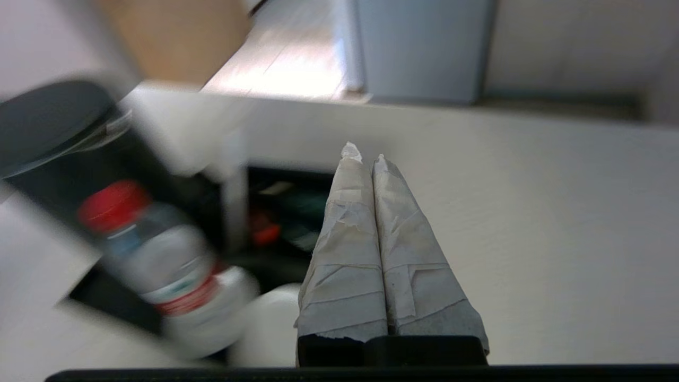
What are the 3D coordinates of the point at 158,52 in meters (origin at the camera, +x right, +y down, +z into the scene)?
(-1.083, -0.834, 2.009)

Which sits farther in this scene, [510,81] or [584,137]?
[510,81]

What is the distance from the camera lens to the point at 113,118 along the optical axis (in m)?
0.308

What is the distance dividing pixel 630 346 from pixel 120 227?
48.1 centimetres

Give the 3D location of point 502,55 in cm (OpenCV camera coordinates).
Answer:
(77.6, -67.0, 165.6)

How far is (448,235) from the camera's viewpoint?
442mm

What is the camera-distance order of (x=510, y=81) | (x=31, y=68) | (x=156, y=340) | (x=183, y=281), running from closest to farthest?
(x=183, y=281), (x=156, y=340), (x=31, y=68), (x=510, y=81)

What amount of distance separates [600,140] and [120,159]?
2.008 ft

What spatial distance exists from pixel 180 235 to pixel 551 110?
1.847 m

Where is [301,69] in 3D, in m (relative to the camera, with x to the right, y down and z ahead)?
(-0.288, -0.882, 2.433)

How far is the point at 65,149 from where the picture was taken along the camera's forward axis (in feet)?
0.901

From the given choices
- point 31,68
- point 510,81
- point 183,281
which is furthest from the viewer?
point 510,81

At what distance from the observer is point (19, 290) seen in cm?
48.9

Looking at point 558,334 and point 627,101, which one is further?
point 627,101

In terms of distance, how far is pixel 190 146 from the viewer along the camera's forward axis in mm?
642

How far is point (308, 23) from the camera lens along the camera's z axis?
290.8 cm

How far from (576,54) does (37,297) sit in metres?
1.993

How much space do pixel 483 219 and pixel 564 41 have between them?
1526 mm

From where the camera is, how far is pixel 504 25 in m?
1.551

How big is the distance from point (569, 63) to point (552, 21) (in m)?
0.233

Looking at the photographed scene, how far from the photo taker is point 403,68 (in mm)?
1781

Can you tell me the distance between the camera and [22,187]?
272 mm

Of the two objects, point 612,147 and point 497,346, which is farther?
point 612,147
